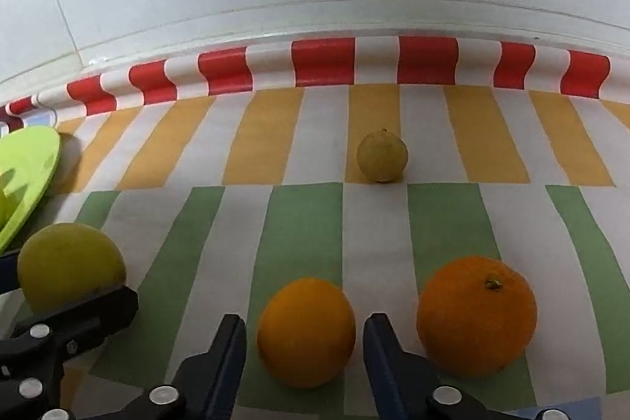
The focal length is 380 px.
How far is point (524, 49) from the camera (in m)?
0.220
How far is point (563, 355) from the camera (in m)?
0.116
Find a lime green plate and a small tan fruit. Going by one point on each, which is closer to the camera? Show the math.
Lime green plate: at (24, 156), depth: about 26.0 cm
Small tan fruit: at (382, 153), depth: about 18.2 cm
Comparison: 18.2 < 26.0
Answer: small tan fruit
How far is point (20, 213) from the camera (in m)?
0.195
